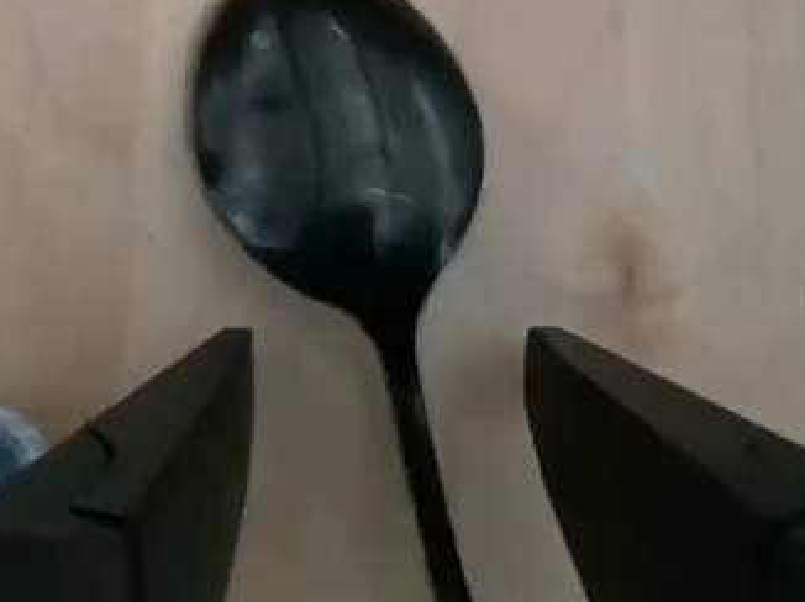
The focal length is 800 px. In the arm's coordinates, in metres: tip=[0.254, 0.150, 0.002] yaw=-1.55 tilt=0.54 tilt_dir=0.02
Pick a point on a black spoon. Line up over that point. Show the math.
Black spoon: at (339, 131)
Going straight down, the gripper lands at: (387, 355)
Gap right in the image ~ -0.007 m
Gap up in the image ~ 0.029 m
Image right, in the arm's axes = (cos(yaw), sin(yaw)) = (cos(-1.55), sin(-1.55)) = (0.021, -1.000)
Image up, in the arm's axes = (-sin(yaw), cos(yaw)) = (1.000, 0.021)
Move = gap right * image right + gap up * image up = -0.007 * (0.021, -1.000) + 0.029 * (1.000, 0.021) = (0.029, 0.008) m
New position = tip + move = (0.254, 0.150) + (0.029, 0.008) = (0.283, 0.158) m
Length of the move = sqrt(0.029**2 + 0.008**2) = 0.030 m
Lined up to begin with (within 0.02 m)? 0.030 >= 0.02, so no
